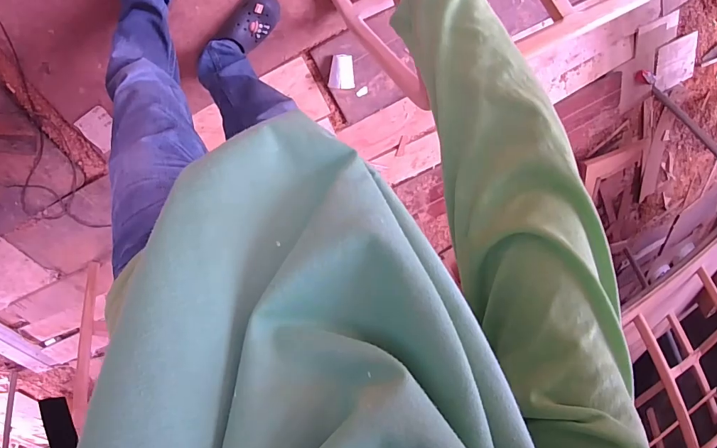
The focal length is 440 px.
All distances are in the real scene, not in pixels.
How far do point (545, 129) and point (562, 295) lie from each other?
10.6 centimetres

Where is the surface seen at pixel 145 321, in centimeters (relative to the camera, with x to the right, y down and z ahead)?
(-8.0, 3.9, 15.1)

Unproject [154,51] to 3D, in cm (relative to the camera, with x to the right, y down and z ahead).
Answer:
(-38.0, -33.7, 72.6)

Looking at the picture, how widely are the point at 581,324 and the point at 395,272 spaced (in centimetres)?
12.2

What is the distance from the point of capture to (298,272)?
18.8cm

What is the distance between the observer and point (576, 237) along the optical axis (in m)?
0.24

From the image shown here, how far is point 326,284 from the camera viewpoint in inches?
7.40

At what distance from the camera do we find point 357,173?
22.8cm

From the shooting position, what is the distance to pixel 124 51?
2.220ft

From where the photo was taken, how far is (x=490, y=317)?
26.2 centimetres

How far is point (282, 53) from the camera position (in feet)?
3.88

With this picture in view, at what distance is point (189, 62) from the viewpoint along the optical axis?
1088 millimetres

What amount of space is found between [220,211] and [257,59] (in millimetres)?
1084

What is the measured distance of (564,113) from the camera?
6.236ft

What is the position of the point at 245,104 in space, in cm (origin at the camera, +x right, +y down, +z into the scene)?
(-23.3, -25.4, 88.1)

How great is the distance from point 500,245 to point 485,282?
0.03 meters
